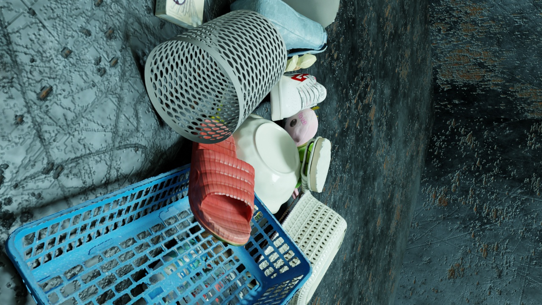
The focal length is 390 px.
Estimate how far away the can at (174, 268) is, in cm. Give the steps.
Edges: (148, 295), (201, 251)
True span across the line of sight ≈ 10.9 cm
Span in the image = √((201 − 148)² + (295 − 251)²) = 69 px
Depth = focal length × true span / span in the image = 390 × 10.9 / 69 = 61.6 cm
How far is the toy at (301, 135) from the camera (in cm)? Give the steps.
Edges: (316, 116), (292, 196)
True span across the line of sight ≈ 20.0 cm
Span in the image = √((316 − 292)² + (196 − 116)²) = 84 px
Depth = focal length × true span / span in the image = 390 × 20.0 / 84 = 92.9 cm
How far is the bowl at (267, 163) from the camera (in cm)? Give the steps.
Edges: (248, 117), (289, 198)
True span across the line of sight ≈ 17.6 cm
Span in the image = √((289 − 248)² + (198 − 117)²) = 91 px
Depth = focal length × true span / span in the image = 390 × 17.6 / 91 = 75.4 cm
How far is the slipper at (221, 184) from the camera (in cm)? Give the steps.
Edges: (231, 135), (230, 244)
True span across the line of sight ≈ 16.8 cm
Span in the image = √((231 − 230)² + (244 − 135)²) = 109 px
Depth = focal length × true span / span in the image = 390 × 16.8 / 109 = 60.1 cm
